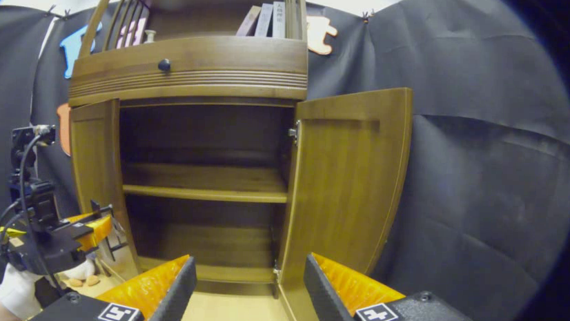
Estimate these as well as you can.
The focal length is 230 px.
Q1. i need the depth for the point at (136, 146)
A: 18.7 inches B: 9.3 inches C: 13.2 inches D: 26.6 inches
A1. D: 26.6 inches

Q2. What's the z-distance of the point at (186, 49) from the camera?
A: 14.2 inches B: 9.5 inches
A2. A: 14.2 inches

Q3. Guess how far the point at (227, 79) is from the lens.
A: 27.3 inches B: 4.8 inches C: 15.3 inches D: 8.6 inches
A3. C: 15.3 inches

Q4. Give me the depth of the point at (329, 272).
A: 10.0 inches B: 4.8 inches
A4. B: 4.8 inches

Q5. Depth to the point at (392, 235), please.
A: 25.1 inches B: 35.4 inches
A5. B: 35.4 inches

Q6. I'd like to know which is nearer the camera: the point at (313, 113) or the point at (364, 240).
A: the point at (364, 240) B: the point at (313, 113)
A6. A: the point at (364, 240)

Q7. What is the distance between the point at (329, 272) and the point at (227, 79), measured point to point?
A: 33.3 inches B: 15.6 inches C: 71.3 inches D: 152.5 inches
A7. B: 15.6 inches

